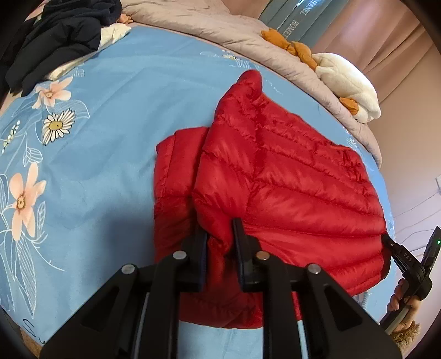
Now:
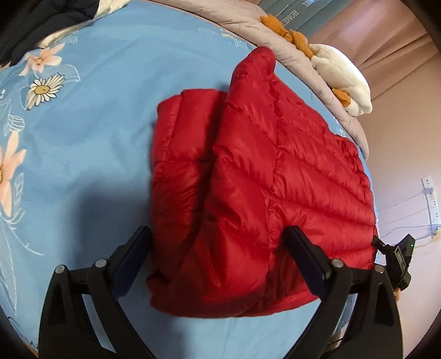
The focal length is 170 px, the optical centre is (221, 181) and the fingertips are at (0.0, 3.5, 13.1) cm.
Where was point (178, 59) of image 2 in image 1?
[180, 89]
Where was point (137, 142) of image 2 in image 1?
[144, 176]
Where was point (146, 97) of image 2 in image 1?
[150, 132]
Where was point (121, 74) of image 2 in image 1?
[126, 110]
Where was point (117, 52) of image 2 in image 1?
[122, 87]
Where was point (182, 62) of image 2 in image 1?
[183, 93]
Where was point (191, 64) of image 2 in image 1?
[191, 94]
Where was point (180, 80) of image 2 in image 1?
[181, 112]
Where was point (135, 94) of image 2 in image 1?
[140, 130]
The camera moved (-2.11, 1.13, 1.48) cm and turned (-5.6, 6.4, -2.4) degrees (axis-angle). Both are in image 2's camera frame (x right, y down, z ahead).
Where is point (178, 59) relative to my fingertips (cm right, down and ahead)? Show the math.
Match in image 1: (180, 89)
Lens distortion: too large to triangulate
Estimated depth ≈ 20.8 cm
Right of the camera ≈ -6.6 cm
Down from the camera ≈ -19.0 cm
From the fingertips = (right, down, depth) - fingertips = (-6.6, -19.0, 20.8) - (0.0, 3.5, 13.1) = (-6.6, -22.5, 7.7) cm
Between the fingers? no
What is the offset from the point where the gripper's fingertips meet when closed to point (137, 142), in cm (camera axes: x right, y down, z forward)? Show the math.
Match in image 1: (144, 176)
Lens distortion: too large to triangulate
Estimated depth ≈ 13.6 cm
Right of the camera ≈ -7.5 cm
Down from the camera ≈ -3.5 cm
From the fingertips = (right, down, depth) - fingertips = (-7.5, -3.5, 13.6) - (0.0, 3.5, 13.1) = (-7.5, -7.0, 0.5) cm
Between the fingers? no
